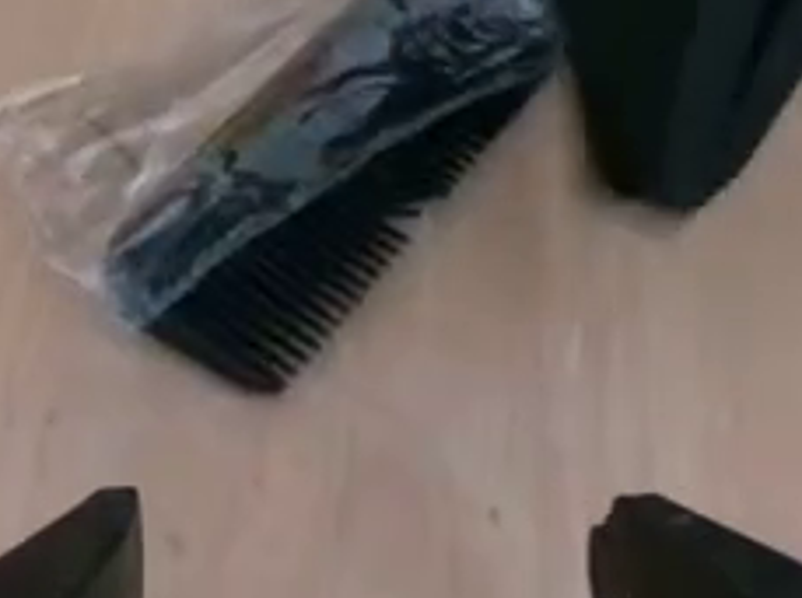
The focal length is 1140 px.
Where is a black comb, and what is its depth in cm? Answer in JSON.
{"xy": [267, 239], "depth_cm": 14.7}
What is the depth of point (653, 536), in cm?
9.4
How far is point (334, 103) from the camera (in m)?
0.159
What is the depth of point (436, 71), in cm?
16.6
